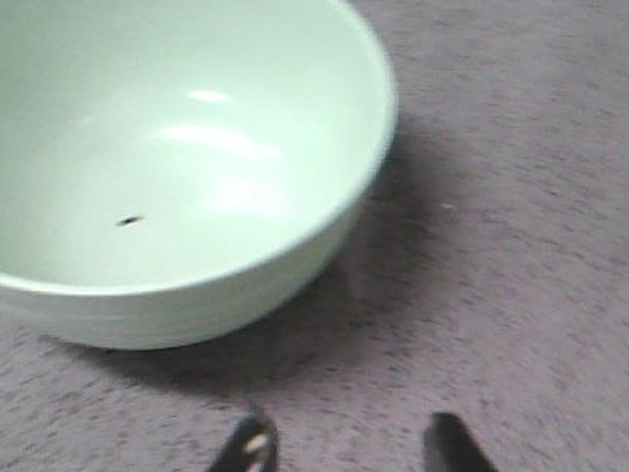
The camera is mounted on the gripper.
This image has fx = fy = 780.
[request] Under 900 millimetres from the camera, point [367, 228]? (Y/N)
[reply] Y
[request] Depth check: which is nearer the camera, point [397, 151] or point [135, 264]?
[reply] point [135, 264]
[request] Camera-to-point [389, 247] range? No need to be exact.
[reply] ~371 millimetres
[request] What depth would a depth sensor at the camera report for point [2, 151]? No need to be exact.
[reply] ~353 millimetres
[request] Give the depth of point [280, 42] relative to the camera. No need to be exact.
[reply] ~361 millimetres
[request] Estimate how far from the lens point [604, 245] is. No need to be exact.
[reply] ~375 millimetres
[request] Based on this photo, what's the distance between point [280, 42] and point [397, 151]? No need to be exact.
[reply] ~89 millimetres
